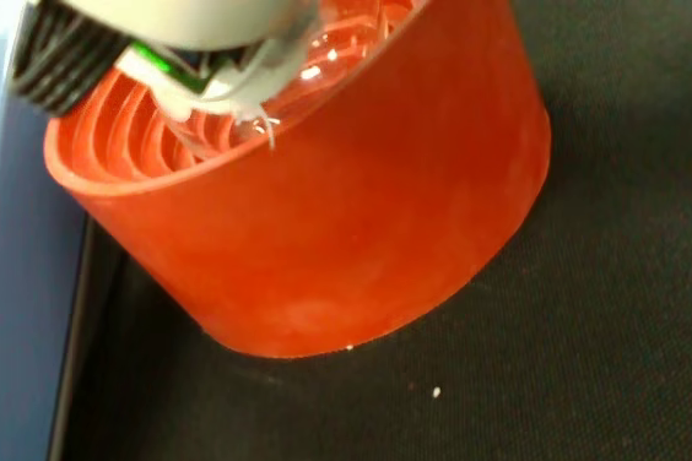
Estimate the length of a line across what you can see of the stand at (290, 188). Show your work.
Real size ≈ 8.8 cm
Edges: (121, 245), (544, 105)
Size in the image = √((544 - 121)² + (245 - 105)²) = 446 px
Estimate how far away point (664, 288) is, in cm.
12.0
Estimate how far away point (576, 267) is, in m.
0.13
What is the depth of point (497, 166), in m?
0.14
